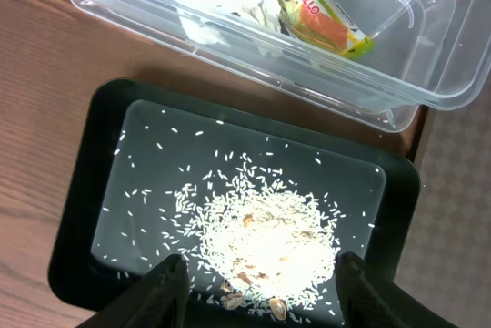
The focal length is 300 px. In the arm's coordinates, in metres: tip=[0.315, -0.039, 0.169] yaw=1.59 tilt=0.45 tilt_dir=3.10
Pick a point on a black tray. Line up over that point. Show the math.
Black tray: at (84, 274)
Going straight down, the gripper lands at: (251, 200)
Offset right in the picture ≈ -0.150 m
Offset up in the picture ≈ -0.069 m
Picture right, in the arm's axes = (cos(yaw), sin(yaw)) = (cos(1.59), sin(1.59)) = (-0.019, 1.000)
Picture up, in the arm's axes = (-sin(yaw), cos(yaw)) = (-1.000, -0.019)
Move = offset right * picture right + offset up * picture up = -0.150 * (-0.019, 1.000) + (-0.069) * (-1.000, -0.019) = (0.072, -0.149) m
Goal = tip + move = (0.315, -0.039) + (0.072, -0.149) = (0.387, -0.188) m
Distance to move = sqrt(0.072^2 + (-0.149)^2) = 0.165 m
Already lined up (within 0.02 m)? 0.165 >= 0.02, so no
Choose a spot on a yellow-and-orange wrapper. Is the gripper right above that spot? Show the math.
Yellow-and-orange wrapper: at (315, 19)
Going straight down, the gripper lands at: (251, 200)
Offset right in the picture ≈ 0.053 m
Offset up in the picture ≈ 0.157 m
Picture right, in the arm's axes = (cos(yaw), sin(yaw)) = (cos(1.59), sin(1.59)) = (-0.019, 1.000)
Picture up, in the arm's axes = (-sin(yaw), cos(yaw)) = (-1.000, -0.019)
Move = offset right * picture right + offset up * picture up = 0.053 * (-0.019, 1.000) + 0.157 * (-1.000, -0.019) = (-0.158, 0.050) m
Goal = tip + move = (0.315, -0.039) + (-0.158, 0.050) = (0.157, 0.011) m
Distance to move = sqrt((-0.158)^2 + 0.050^2) = 0.166 m
Lined up (within 0.02 m)? 0.166 >= 0.02, so no
